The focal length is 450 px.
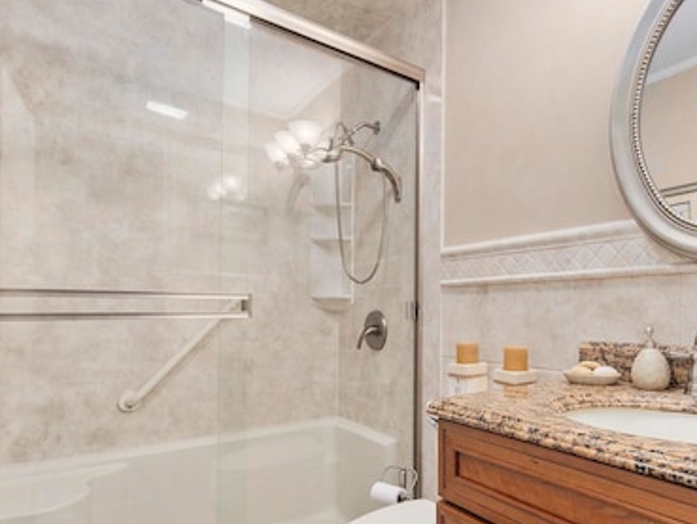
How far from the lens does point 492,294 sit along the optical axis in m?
1.50

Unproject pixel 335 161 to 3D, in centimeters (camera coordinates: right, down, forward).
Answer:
(-3, -44, 221)

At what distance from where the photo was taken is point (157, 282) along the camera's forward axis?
6.42 feet

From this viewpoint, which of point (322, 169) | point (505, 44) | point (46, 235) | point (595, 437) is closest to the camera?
point (595, 437)

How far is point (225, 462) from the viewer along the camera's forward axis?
1.85 m

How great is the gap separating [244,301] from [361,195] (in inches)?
30.3

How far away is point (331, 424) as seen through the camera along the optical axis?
215 cm

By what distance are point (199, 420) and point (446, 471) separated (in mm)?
1447

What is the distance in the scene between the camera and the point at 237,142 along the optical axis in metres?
2.01

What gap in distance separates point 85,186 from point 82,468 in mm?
1050

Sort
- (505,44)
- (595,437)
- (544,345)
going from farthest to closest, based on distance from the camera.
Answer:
(505,44), (544,345), (595,437)

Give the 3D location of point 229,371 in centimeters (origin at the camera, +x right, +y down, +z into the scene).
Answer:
(-46, 47, 197)

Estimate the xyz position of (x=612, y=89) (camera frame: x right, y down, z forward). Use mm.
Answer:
(728, -467, 1178)

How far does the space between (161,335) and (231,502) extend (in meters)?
0.74

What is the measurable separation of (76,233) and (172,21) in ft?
2.74

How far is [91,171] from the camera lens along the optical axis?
1996 millimetres

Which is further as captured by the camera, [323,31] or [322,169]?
[322,169]

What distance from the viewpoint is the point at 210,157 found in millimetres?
2000

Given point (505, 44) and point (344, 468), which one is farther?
point (344, 468)

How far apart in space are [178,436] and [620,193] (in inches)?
74.9

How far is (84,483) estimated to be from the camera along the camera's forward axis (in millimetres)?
1796

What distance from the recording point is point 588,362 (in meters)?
1.08

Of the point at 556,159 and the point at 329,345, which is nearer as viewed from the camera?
the point at 556,159
